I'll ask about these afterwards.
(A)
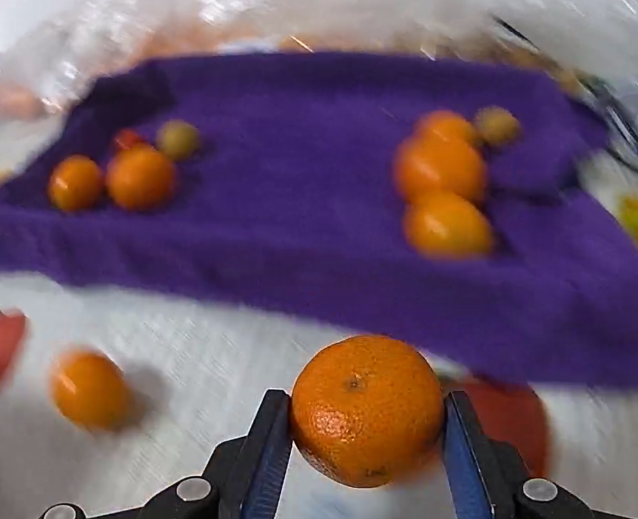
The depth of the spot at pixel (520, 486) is 7.2 cm.
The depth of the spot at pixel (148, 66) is 34.4 cm.
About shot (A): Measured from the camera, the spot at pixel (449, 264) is 15.8 cm away.
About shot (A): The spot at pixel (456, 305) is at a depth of 16.0 cm.
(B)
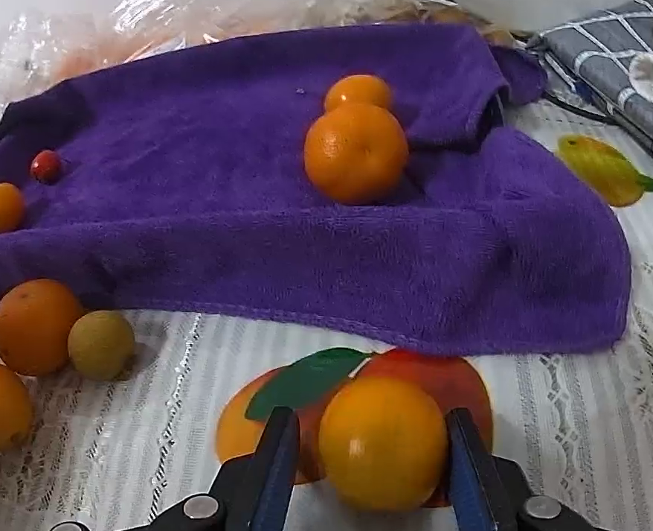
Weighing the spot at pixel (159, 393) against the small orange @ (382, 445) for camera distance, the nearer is the small orange @ (382, 445).
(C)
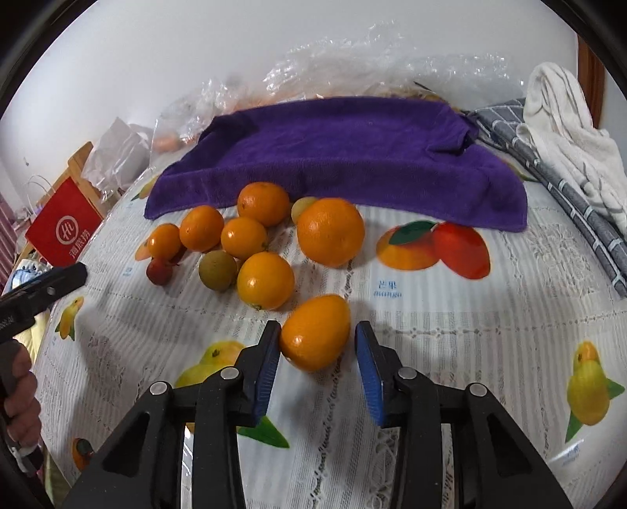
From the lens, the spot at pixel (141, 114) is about 45.0 cm away.
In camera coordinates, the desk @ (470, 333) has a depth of 11.3 cm.
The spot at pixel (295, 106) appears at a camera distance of 31.0 cm.
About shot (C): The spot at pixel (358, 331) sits 10.7 cm from the camera.
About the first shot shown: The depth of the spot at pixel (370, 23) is 32.3 cm.
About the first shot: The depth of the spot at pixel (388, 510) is 13.3 cm.
